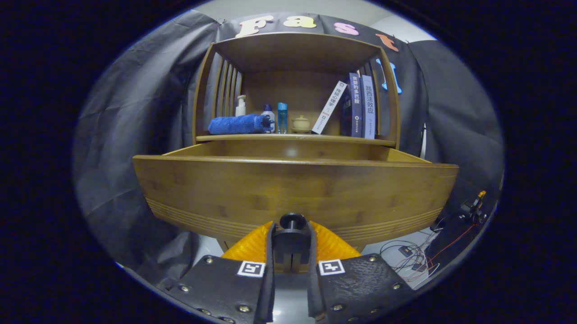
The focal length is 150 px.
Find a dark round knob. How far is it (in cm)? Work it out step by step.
Position in the image: (293, 218)
Edges: (279, 220), (306, 221)
Size in the image = √((306 - 279)² + (221 - 220)²) = 27 px
Actual size ≈ 2.8 cm
Depth = focal length · actual size / size in the image = 150 · 2.8 / 27 = 15.6 cm
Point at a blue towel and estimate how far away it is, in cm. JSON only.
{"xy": [249, 124], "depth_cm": 36.6}
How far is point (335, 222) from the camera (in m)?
0.159
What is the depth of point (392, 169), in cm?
14.3
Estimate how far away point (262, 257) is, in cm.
8.2
